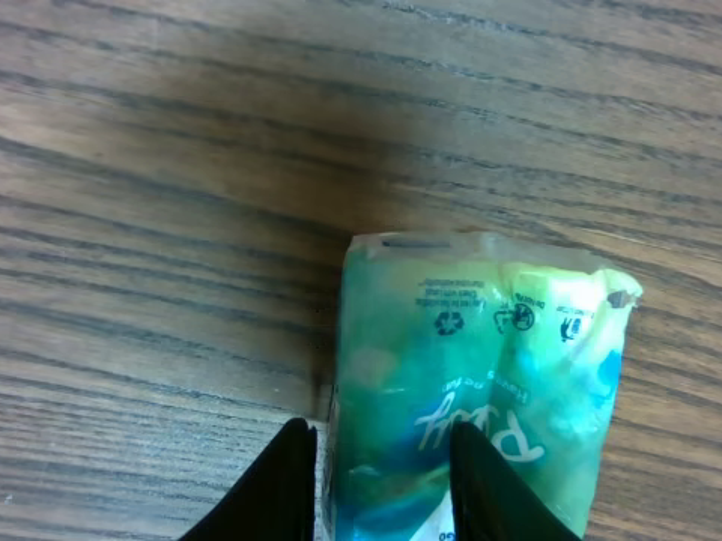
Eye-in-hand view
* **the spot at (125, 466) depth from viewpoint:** 4.3in.
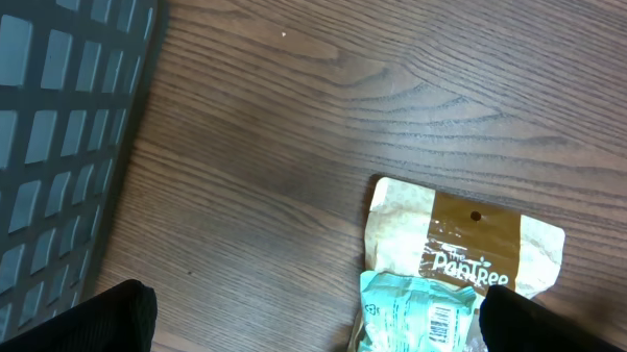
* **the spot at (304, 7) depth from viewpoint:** 10.0in.
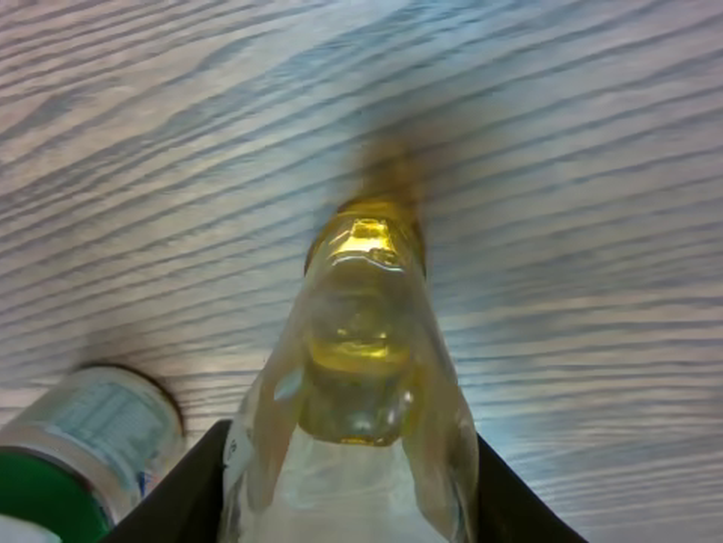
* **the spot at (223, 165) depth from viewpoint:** 7.5in.
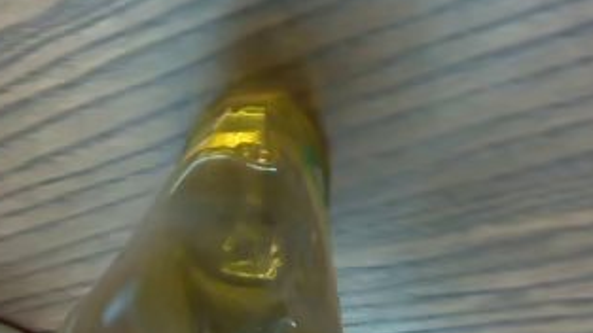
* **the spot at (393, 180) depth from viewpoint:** 7.7in.
